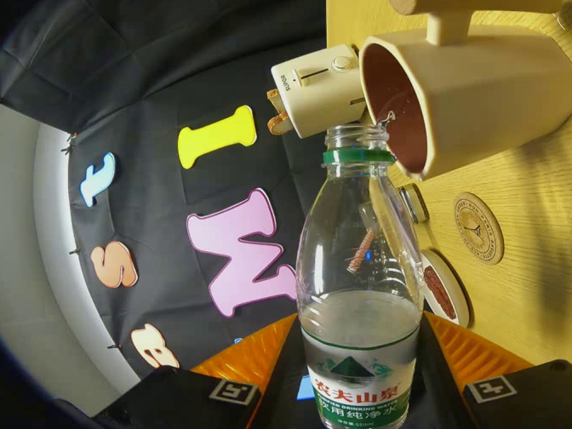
Pixel (x=149, y=203) sits deeper in the scene than the cream handled cup @ (x=473, y=98), by 821 mm.
Pixel (x=481, y=141) sits deeper in the scene than pixel (x=478, y=8), by 46 mm.
Pixel (x=287, y=207) sits deeper in the scene than the round wooden coaster @ (x=478, y=228), by 484 mm.
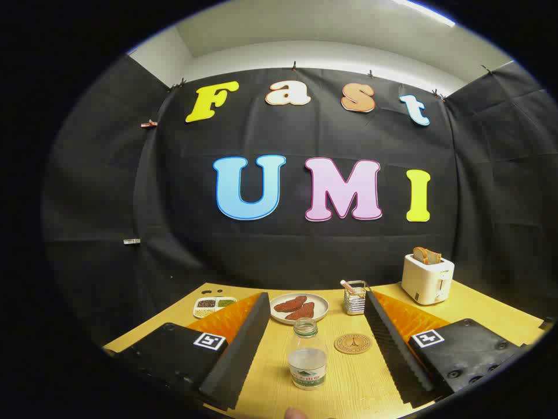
Pixel (x=304, y=103) sits deeper in the scene than the cream plate @ (x=320, y=312), by 303 mm.
Pixel (x=171, y=225) sits deeper in the scene than pixel (x=347, y=331), by 433 mm.
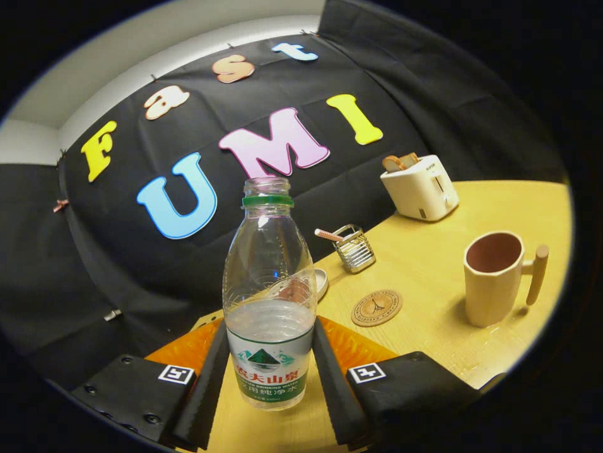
The round coaster @ (x=376, y=308) sits deeper in the scene than pixel (x=361, y=351), by 221 mm.
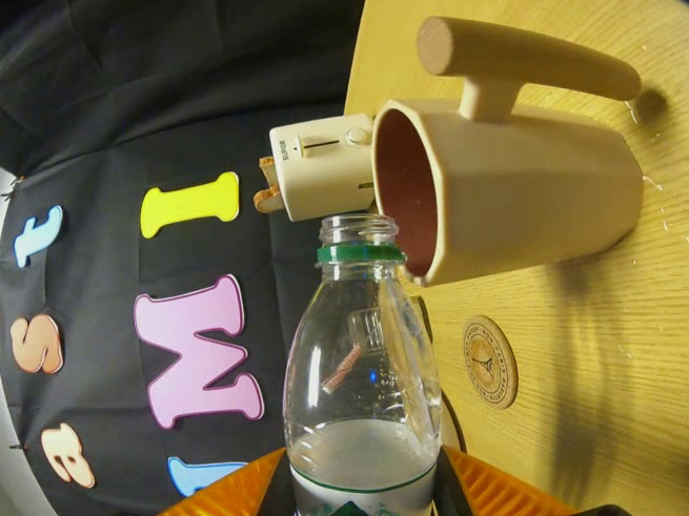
Pixel (x=489, y=404) sits deeper in the scene than the beige wooden-handled cup @ (x=519, y=184), by 204 mm.
